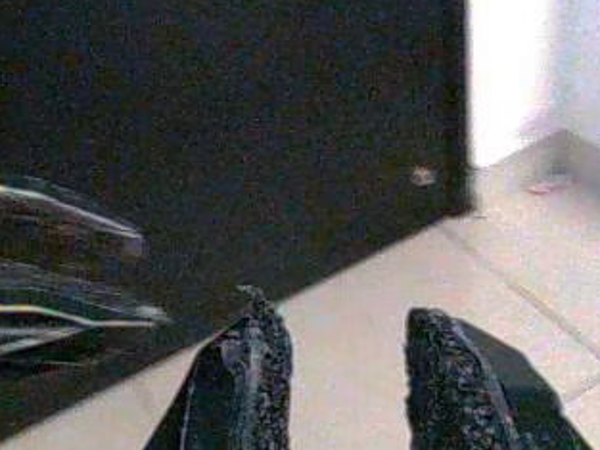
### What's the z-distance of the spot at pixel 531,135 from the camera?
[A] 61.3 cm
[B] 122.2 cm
[B]

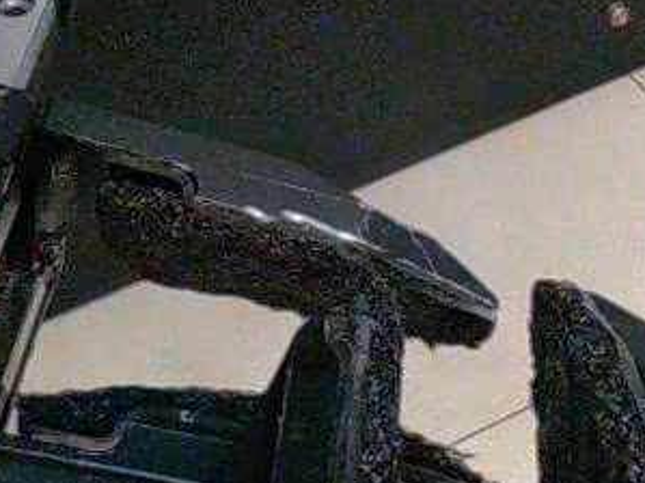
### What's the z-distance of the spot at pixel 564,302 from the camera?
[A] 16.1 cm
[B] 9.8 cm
[B]

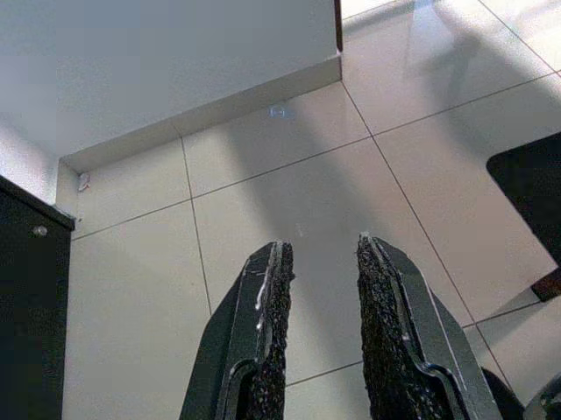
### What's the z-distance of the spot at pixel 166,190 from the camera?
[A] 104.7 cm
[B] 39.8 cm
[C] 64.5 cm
[A]

